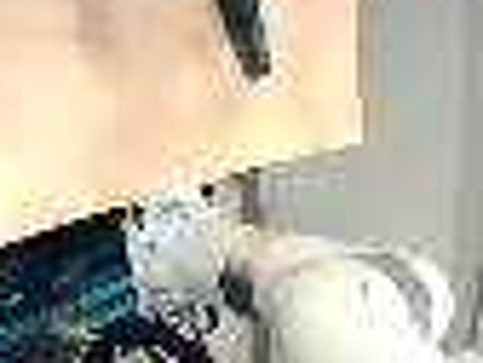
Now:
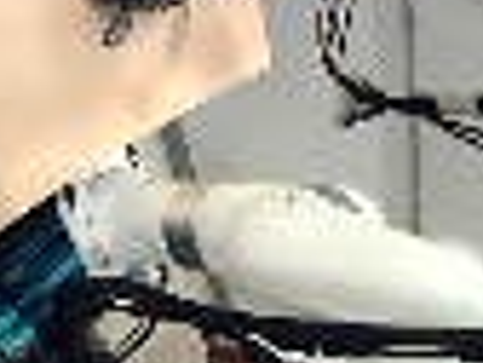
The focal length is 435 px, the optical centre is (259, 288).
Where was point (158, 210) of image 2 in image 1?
[220, 251]
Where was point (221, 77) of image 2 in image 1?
[308, 143]
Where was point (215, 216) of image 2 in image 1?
[277, 268]
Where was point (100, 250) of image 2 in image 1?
[153, 278]
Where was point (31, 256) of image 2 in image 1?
[82, 263]
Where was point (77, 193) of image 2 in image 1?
[144, 215]
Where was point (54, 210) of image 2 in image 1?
[117, 224]
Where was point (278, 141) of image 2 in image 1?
[354, 225]
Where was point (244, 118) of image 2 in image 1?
[324, 197]
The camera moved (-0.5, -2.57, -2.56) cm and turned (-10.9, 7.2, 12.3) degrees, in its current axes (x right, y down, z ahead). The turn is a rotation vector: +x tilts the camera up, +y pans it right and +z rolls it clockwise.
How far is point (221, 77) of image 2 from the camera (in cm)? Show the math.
Same point in image 1: (308, 143)
Lens distortion: too large to triangulate
Estimated depth ≈ 59.1 cm
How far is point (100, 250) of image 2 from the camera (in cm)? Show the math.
Same point in image 1: (153, 278)
Lens distortion: too large to triangulate
Estimated depth ≈ 48.6 cm
